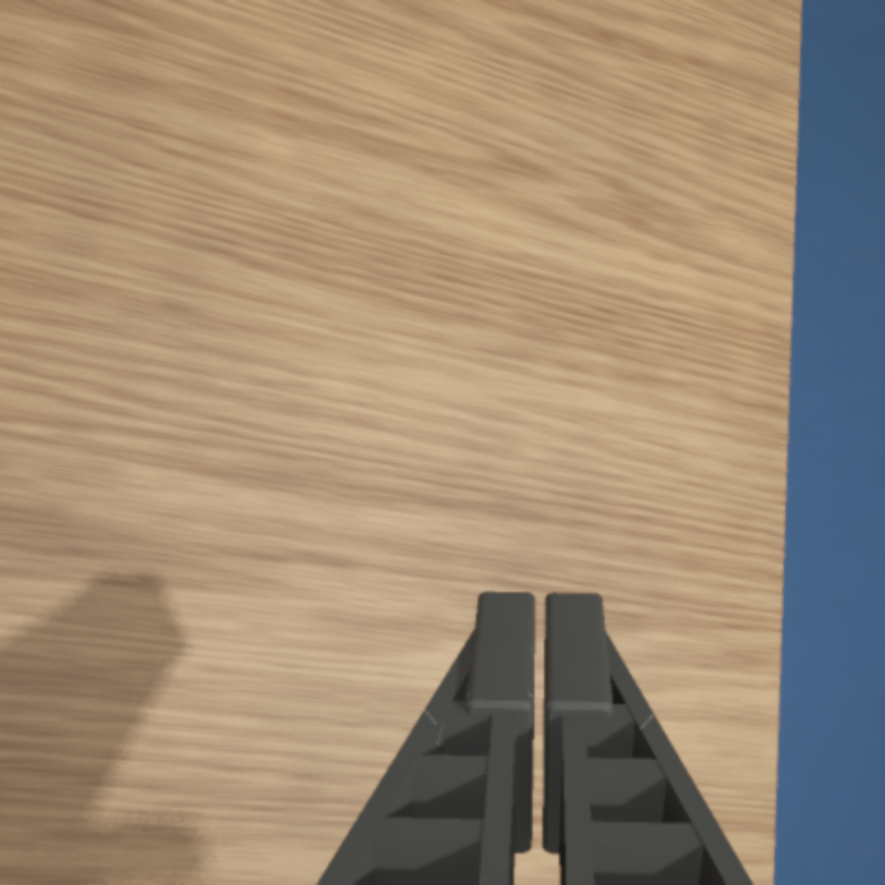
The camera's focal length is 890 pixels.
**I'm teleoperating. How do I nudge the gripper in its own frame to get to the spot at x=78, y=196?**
left by 12.5 cm, then up by 2.2 cm, then forward by 16.0 cm

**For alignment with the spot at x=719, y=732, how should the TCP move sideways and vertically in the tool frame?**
right by 5.5 cm, then down by 13.2 cm

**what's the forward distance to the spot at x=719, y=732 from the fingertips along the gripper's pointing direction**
about 12.5 cm

